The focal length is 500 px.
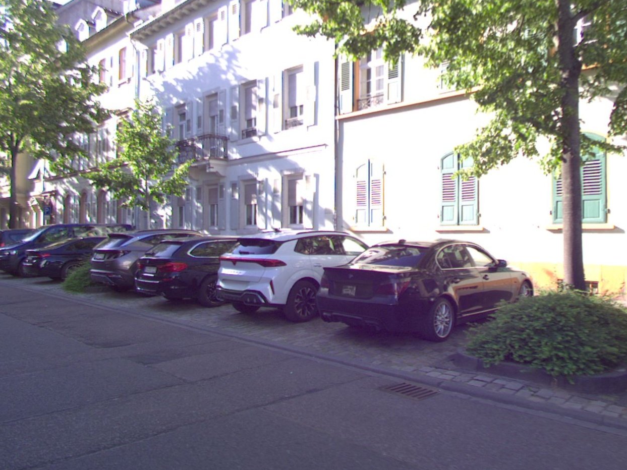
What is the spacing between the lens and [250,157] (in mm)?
19750

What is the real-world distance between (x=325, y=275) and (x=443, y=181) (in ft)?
23.9

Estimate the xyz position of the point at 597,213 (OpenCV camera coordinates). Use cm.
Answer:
(636, -46, 1067)

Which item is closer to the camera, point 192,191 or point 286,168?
point 286,168

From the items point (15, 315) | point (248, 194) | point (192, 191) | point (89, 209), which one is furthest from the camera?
point (89, 209)

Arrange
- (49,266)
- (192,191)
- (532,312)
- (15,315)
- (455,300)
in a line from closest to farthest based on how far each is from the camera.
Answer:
(455,300) → (532,312) → (15,315) → (49,266) → (192,191)

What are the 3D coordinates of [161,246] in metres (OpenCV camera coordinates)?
(-3.17, 0.24, 10.97)

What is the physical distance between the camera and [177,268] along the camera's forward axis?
34.2 ft

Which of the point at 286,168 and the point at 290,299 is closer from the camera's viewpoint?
the point at 290,299

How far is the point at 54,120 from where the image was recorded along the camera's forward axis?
25018 mm

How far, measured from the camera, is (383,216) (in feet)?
49.5

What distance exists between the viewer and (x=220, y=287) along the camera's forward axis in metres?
9.06

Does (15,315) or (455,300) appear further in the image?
(15,315)

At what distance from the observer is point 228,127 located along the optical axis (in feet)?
69.0

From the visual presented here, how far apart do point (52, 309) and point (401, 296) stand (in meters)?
7.90

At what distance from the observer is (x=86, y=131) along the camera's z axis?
1069 inches

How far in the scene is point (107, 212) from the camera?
29438 mm

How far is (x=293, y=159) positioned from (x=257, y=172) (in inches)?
83.9

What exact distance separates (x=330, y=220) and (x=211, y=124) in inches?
351

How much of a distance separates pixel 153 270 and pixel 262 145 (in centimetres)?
971

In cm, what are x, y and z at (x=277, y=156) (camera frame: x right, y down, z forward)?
(-128, -281, 1867)

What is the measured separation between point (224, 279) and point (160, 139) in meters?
8.48

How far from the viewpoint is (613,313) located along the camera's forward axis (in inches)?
223
